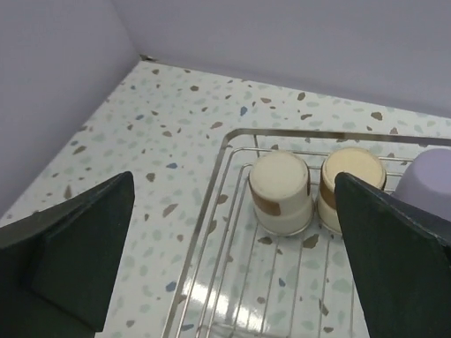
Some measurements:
How far apart are the fingertips and the dish rack at column 253, row 288? In cm, please. Just the number. -> 31.8
What is the projected distance from the fingertips to the lavender cup at column 438, row 183 along the approach direction? In cm, please. Just the number. -> 8.9
Relative to the TCP, is the lavender cup at column 438, row 183 off to the right? (yes/no) -> yes
